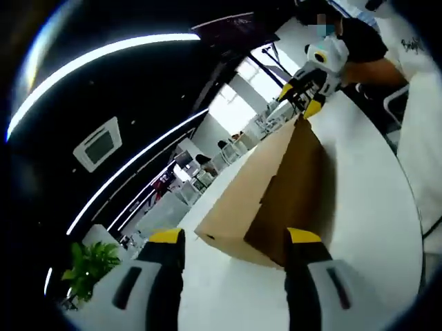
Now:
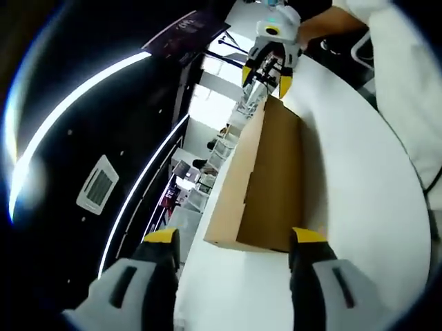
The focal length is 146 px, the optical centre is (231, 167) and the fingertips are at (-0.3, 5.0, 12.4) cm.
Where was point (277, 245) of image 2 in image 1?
[276, 255]
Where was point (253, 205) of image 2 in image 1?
[267, 208]
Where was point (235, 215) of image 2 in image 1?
[246, 213]
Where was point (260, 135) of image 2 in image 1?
[287, 148]
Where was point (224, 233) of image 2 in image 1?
[225, 230]
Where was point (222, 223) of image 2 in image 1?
[224, 219]
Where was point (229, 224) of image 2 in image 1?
[236, 221]
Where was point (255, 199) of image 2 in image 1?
[270, 203]
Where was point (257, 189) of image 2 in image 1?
[274, 194]
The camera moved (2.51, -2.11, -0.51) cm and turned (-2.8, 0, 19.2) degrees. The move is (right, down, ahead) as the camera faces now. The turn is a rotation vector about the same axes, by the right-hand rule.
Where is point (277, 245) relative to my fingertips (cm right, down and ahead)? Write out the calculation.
In image 1: (276, 255)
Lens distortion: too large to triangulate
Estimated depth ≈ 14.3 cm
Right of the camera ≈ 5.3 cm
Down from the camera ≈ 9.0 cm
From the fingertips = (right, down, depth) − fingertips = (5.3, 9.0, 14.3) − (-0.3, 5.0, 12.4) = (5.6, 4.0, 1.9) cm
Between the fingers? no
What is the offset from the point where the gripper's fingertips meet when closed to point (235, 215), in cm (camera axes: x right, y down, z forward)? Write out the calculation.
In image 1: (246, 213)
Lens distortion: small
Corrected for the turn = (246, 213) rotated by (2.8, 0, -19.2) degrees = (259, 198)
Shift in x = 259 − 235 = 24 px
Pixels from centre = 259 − 231 = 28 px
Depth = (focal length × move right − pixels from centre × move ahead) / shift = (146 × 2.51 − 28 × (-0.51)) / 24 = (366.46 − (-14.28)) / 24 = 380.74 / 24 = 15.9 cm
Right of the camera ≈ 0.4 cm
Down from the camera ≈ 5.4 cm
From the fingertips = (right, down, depth) − fingertips = (0.4, 5.4, 15.9) − (-0.3, 5.0, 12.4) = (0.7, 0.4, 3.5) cm
Between the fingers? no
